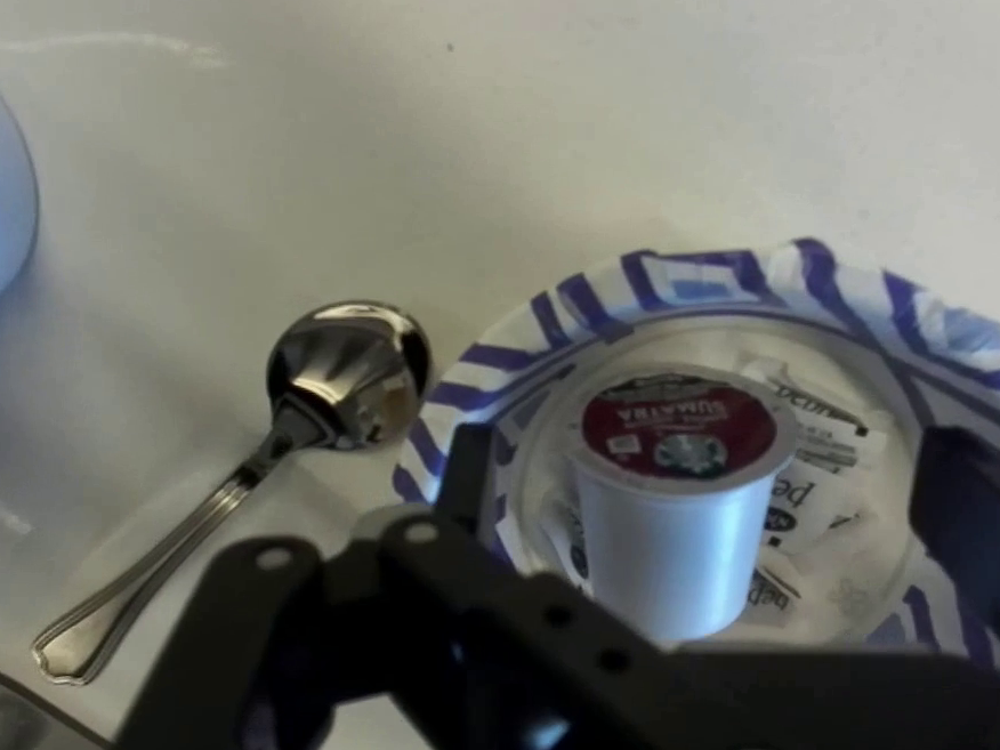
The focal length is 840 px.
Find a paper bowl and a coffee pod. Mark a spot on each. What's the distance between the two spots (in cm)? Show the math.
Paper bowl: at (998, 357), depth ≈ 15.3 cm
Coffee pod: at (675, 540), depth ≈ 16.8 cm
Gap across the image ≈ 6.8 cm
Depth gap = 16.8 − 15.3 = 1.5 cm
Distance = √(gap across the image² + depth gap²) = √(6.8² + 1.5²) = 7.0 cm
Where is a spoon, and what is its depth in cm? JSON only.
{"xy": [346, 381], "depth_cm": 19.2}
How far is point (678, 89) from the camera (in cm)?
17.7
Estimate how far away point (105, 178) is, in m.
0.19
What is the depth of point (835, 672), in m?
0.09
